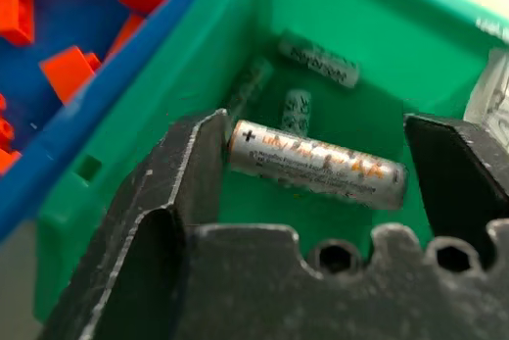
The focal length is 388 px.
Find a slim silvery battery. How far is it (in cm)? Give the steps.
Pixel: (317, 166)
Opposite edges: (230, 143), (405, 191)
Size in the image = sqrt((405 - 230)^2 + (191 - 143)^2) = 181 px
Real size ≈ 5.1 cm
Distance = focal length * real size / size in the image = 388 * 5.1 / 181 = 10.9 cm
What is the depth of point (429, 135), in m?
0.098
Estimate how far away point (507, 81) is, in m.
0.144
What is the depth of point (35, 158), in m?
0.115
